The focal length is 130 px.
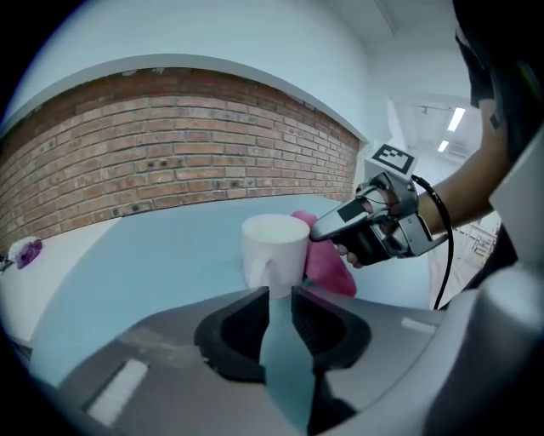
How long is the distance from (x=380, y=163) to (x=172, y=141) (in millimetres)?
681

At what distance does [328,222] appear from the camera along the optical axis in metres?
0.146

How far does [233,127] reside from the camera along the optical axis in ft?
1.720

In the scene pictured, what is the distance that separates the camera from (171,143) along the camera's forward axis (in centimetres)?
40.3

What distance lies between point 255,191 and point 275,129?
1.241ft

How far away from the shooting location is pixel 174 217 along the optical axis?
15.29 inches

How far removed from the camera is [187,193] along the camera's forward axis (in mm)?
512

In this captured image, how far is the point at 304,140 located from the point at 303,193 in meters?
0.375

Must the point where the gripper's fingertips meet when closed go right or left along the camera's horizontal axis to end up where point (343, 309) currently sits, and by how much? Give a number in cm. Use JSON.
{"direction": "right", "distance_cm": 3.2}

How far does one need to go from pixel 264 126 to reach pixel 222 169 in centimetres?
33.6

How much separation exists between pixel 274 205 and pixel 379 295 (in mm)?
503

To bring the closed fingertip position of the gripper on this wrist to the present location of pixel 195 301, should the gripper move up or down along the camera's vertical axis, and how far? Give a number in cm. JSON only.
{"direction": "down", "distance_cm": 5.1}

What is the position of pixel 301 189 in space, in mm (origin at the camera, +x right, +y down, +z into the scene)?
(190, -231, 902)

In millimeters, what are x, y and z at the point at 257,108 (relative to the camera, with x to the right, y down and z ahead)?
(-94, -593, 542)

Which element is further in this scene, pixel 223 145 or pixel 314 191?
pixel 314 191

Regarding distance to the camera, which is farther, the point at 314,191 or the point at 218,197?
the point at 314,191

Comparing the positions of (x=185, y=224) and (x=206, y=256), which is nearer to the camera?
(x=206, y=256)

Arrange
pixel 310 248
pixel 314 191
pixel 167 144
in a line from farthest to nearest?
pixel 314 191
pixel 167 144
pixel 310 248

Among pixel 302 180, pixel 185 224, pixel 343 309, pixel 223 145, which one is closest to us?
pixel 343 309

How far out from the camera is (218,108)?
1.477 feet

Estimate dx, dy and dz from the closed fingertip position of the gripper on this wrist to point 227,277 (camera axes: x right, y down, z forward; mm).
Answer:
(-82, 34, 74)

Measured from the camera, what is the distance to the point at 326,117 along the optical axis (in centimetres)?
80.0

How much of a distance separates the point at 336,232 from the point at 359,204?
41 mm

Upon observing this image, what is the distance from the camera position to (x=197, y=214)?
43.2cm

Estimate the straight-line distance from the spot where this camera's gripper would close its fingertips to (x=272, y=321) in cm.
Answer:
6.3

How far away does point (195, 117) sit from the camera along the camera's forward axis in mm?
416

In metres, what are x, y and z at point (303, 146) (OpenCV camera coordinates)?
(0.189, -0.509, 0.782)
